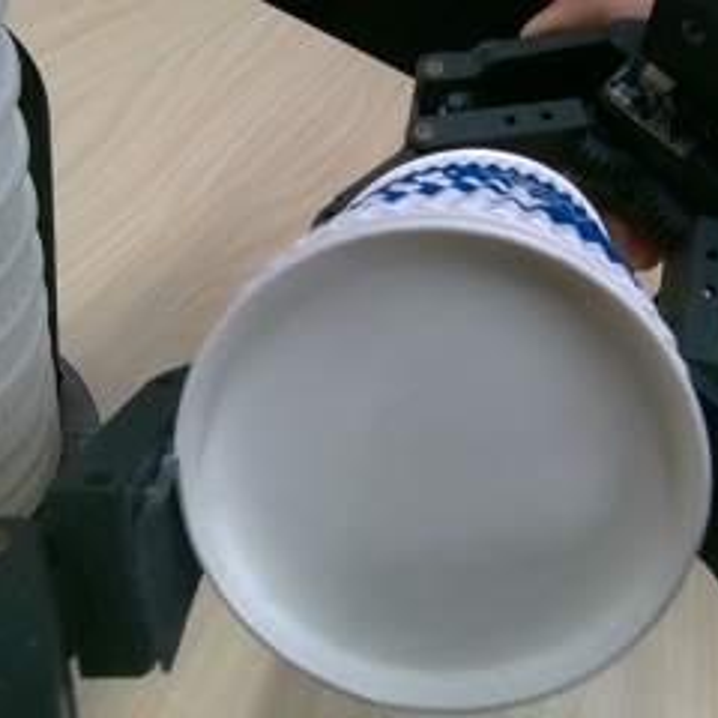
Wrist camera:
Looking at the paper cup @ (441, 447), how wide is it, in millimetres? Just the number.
60

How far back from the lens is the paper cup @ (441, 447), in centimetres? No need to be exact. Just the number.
8

